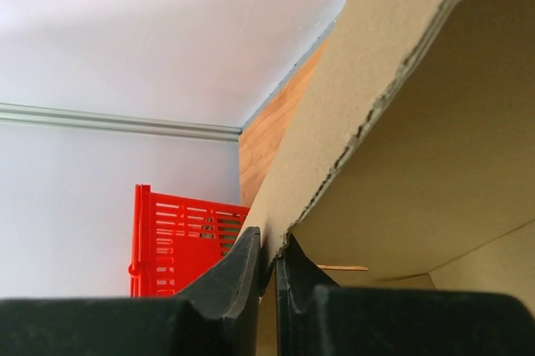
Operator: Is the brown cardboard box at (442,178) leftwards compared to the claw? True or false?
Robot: False.
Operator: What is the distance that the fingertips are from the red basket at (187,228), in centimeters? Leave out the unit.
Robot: 43.1
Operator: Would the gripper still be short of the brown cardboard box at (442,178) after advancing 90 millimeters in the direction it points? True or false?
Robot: False.
